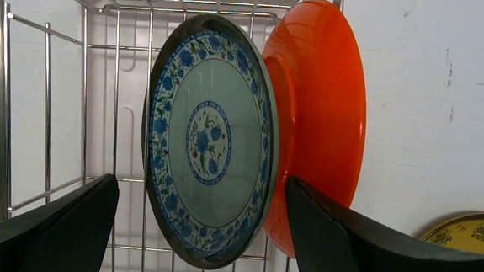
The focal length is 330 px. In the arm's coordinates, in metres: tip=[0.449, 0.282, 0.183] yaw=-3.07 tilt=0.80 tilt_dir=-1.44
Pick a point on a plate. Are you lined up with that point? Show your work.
Plate: at (213, 119)
Where the gripper would land if lowered vertically: (209, 167)
Offset right in the picture ≈ 0.002 m
Offset up in the picture ≈ 0.029 m
Picture right, in the arm's axes = (cos(yaw), sin(yaw)) = (cos(-3.07), sin(-3.07)) = (-0.997, -0.072)
Picture up, in the arm's axes = (-sin(yaw), cos(yaw)) = (0.072, -0.997)
Move = offset right · picture right + offset up · picture up = 0.002 · (-0.997, -0.072) + 0.029 · (0.072, -0.997) = (0.000, -0.029) m
Target = tip + move = (0.449, 0.282) + (0.000, -0.029) = (0.449, 0.253) m
Length of the move = √(0.000² + (-0.029)²) = 0.029 m
Lined up (within 0.02 m)? 0.029 ≥ 0.02, so no
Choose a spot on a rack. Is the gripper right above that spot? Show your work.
Rack: at (140, 9)
Where the gripper would land if lowered vertically: (209, 167)
Offset right in the picture ≈ -0.067 m
Offset up in the picture ≈ 0.123 m
Picture right, in the arm's axes = (cos(yaw), sin(yaw)) = (cos(-3.07), sin(-3.07)) = (-0.997, -0.072)
Picture up, in the arm's axes = (-sin(yaw), cos(yaw)) = (0.072, -0.997)
Move = offset right · picture right + offset up · picture up = -0.067 · (-0.997, -0.072) + 0.123 · (0.072, -0.997) = (0.076, -0.118) m
Target = tip + move = (0.449, 0.282) + (0.076, -0.118) = (0.525, 0.164) m
Length of the move = √(0.076² + (-0.118)²) = 0.140 m
Lined up (within 0.02 m)? 0.140 ≥ 0.02, so no
